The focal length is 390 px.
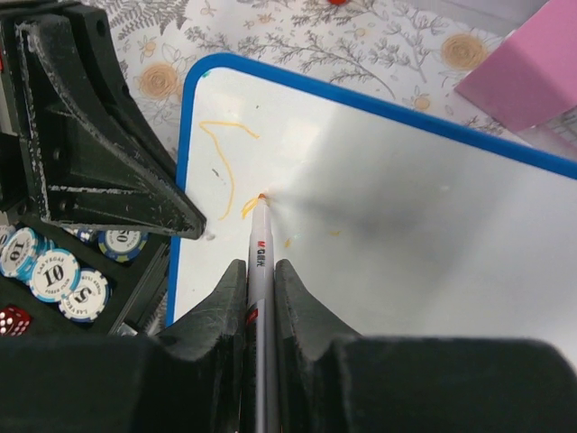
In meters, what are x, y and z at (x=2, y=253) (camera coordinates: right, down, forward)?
(-0.228, 0.030, 0.292)

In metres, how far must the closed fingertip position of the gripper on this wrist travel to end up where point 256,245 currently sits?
0.009

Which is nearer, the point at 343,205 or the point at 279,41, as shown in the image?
the point at 343,205

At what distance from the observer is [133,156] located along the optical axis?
0.613 feet

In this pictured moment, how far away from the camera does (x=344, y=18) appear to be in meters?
0.388

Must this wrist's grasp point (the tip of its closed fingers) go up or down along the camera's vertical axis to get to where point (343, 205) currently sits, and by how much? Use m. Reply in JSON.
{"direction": "up", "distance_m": 0.025}

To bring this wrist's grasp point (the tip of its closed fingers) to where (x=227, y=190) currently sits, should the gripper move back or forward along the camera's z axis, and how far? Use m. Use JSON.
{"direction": "forward", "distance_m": 0.052}

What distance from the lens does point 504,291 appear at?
18.0 centimetres

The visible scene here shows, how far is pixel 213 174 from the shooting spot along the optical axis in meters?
0.197

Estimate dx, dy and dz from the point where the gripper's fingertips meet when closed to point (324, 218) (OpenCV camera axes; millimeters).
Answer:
(28, -19, 43)

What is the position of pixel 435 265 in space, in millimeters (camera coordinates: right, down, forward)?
(68, 23, 185)

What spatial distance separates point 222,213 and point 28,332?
0.645 ft

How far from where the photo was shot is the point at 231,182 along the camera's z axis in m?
0.197

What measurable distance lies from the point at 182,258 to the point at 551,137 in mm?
302

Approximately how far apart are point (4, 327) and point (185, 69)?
0.274 meters

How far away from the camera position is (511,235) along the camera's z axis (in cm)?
16.5

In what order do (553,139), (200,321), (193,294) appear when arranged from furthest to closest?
1. (553,139)
2. (193,294)
3. (200,321)

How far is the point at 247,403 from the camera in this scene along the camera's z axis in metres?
0.089

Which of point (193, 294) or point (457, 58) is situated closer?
point (193, 294)

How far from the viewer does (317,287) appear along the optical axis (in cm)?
21.7

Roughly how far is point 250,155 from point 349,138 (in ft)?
0.158

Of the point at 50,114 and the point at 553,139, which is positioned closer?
the point at 50,114

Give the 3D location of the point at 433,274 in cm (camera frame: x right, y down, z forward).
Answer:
(6.8, 2.7, 18.8)

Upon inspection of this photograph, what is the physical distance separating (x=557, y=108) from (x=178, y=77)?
1.047 feet

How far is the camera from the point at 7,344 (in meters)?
0.032

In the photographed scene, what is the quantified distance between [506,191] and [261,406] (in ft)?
0.416

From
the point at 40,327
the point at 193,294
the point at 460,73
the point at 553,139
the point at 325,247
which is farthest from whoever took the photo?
the point at 460,73
